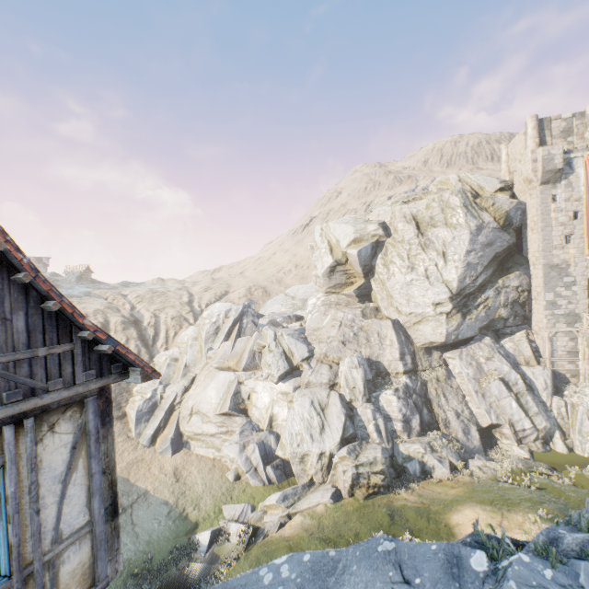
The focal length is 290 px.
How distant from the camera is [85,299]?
1804 inches

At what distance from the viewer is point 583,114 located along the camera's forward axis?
27.6 meters

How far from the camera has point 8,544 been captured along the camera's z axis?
3447 millimetres

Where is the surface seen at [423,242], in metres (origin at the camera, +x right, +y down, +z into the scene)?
(12.14, -4.88, 27.66)

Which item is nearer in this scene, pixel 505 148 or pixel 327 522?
pixel 327 522

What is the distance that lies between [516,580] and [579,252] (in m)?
29.0

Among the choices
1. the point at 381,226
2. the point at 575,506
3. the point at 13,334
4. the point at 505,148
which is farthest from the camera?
the point at 505,148

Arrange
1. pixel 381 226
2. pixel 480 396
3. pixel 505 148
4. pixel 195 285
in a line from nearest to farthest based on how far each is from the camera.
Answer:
pixel 480 396 < pixel 381 226 < pixel 505 148 < pixel 195 285

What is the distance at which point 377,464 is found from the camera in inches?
732

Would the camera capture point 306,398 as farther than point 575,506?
Yes

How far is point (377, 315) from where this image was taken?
2962cm

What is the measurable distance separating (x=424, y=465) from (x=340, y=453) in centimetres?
569

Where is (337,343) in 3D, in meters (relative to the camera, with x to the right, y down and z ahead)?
(4.05, 4.66, 27.86)

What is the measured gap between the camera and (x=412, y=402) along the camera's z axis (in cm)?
2339

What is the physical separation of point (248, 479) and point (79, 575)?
18.9 m

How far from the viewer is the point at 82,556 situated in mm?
4148

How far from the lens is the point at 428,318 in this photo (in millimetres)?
26312

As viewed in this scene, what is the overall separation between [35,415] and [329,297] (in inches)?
1197

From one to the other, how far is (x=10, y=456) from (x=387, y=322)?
27.4 metres

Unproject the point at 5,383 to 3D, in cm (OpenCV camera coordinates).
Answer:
(-330, 101, 335)

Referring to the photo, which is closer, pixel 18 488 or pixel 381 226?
pixel 18 488

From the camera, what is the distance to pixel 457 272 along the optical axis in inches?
992

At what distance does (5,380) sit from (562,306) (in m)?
32.6
